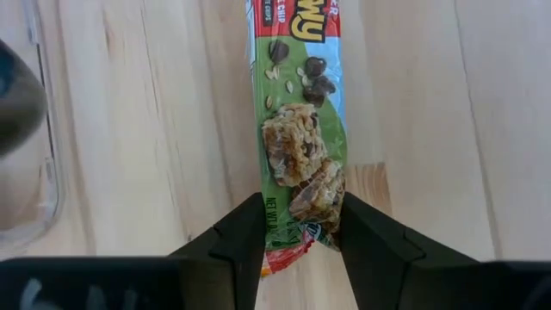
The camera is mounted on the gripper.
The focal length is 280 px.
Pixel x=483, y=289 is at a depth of 1.5 in.
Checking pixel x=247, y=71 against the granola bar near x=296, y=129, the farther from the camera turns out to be pixel x=247, y=71.
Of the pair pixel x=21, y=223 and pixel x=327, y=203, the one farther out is pixel x=21, y=223.
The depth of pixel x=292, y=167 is 3.6 in.
